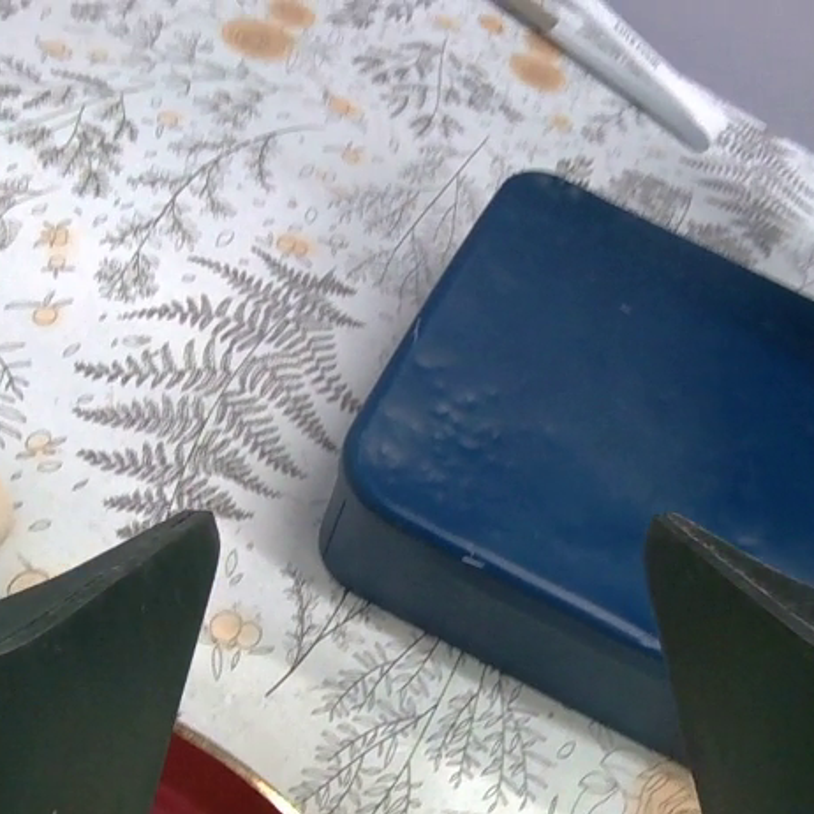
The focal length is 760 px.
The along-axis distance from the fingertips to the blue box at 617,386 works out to 9.9 cm.
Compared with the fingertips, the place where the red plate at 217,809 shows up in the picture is lower.
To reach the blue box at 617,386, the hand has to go right.
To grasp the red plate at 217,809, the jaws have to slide left.
